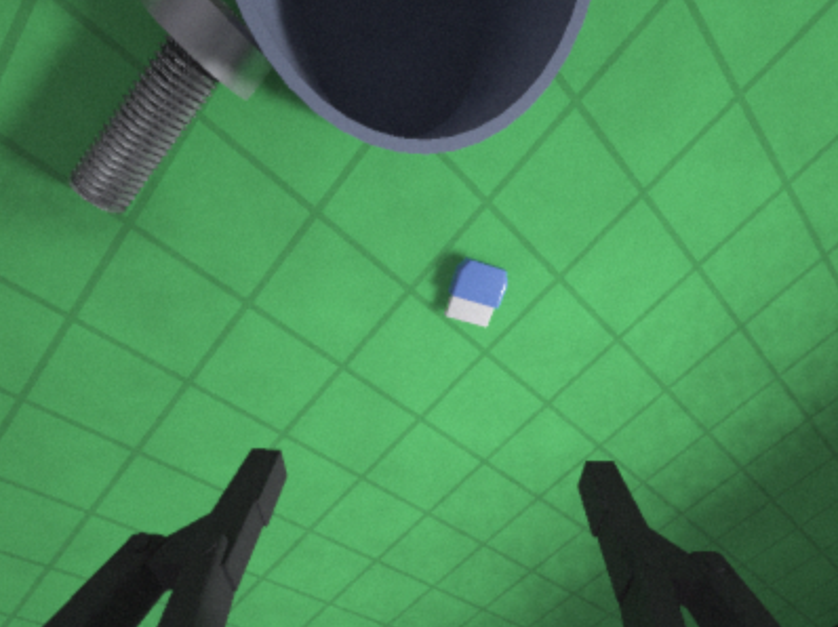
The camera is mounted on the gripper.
Prompt: sideways move needed to align with the plug at <474, 291>? A rough figure will do. Reply in plain English.
Response: 18 millimeters to the right or so.

Prompt: Looking at the image, is the bolt at <169, 89> situated on the gripper's left or right? Reply in plain English.
Response: Pretty sure it's left.

Prompt: Would you say the surface at <542, 5> is less than 200 millimeters from the gripper's fingertips?
Response: yes

